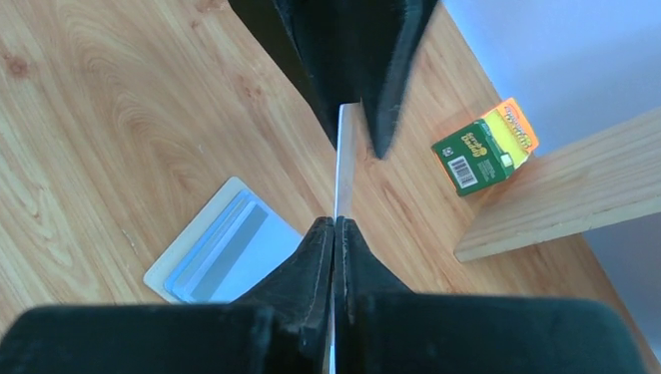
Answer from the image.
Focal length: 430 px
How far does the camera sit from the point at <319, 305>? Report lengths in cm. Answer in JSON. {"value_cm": 7.8}
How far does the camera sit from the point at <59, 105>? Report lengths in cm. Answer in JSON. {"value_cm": 28.0}
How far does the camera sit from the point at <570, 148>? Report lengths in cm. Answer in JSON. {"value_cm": 52.0}
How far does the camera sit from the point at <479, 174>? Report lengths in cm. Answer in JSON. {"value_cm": 48.6}
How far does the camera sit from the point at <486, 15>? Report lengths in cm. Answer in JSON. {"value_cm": 66.5}
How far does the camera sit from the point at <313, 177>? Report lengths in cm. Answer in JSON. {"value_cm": 38.9}
